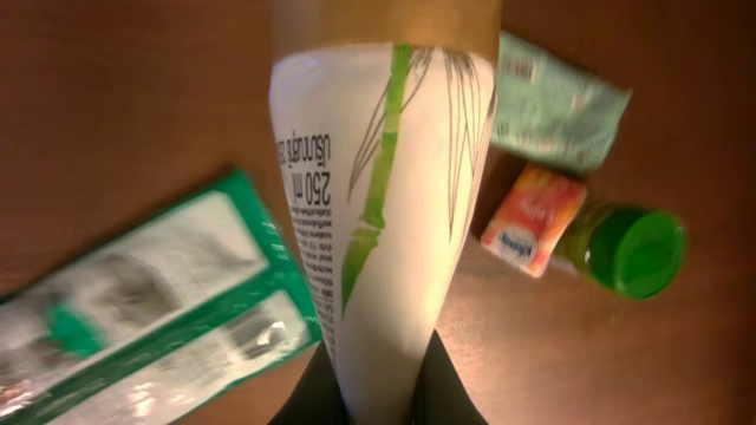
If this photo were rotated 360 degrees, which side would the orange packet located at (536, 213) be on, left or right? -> right
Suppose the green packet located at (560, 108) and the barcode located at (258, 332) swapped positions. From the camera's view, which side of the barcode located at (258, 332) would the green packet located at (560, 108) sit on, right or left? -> left
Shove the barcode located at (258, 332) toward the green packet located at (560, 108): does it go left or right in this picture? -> right
